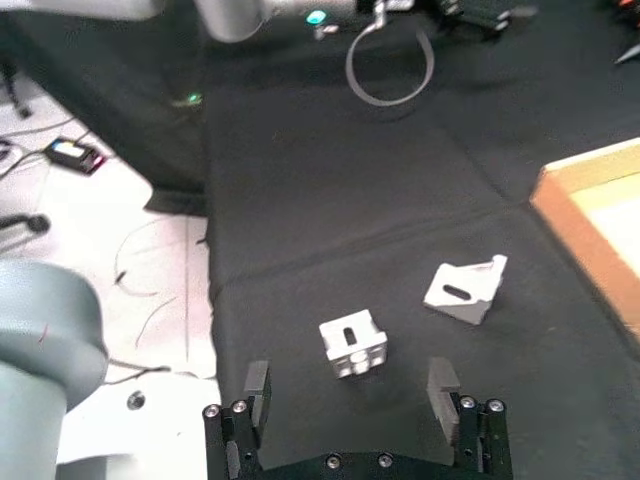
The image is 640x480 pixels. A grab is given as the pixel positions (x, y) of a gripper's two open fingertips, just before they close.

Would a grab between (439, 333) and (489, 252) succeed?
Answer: Yes

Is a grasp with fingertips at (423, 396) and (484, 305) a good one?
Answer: No

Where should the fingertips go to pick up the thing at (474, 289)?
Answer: [[451, 329], [483, 259]]

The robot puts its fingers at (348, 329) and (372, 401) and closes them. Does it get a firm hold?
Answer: Yes

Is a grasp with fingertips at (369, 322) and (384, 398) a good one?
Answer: Yes

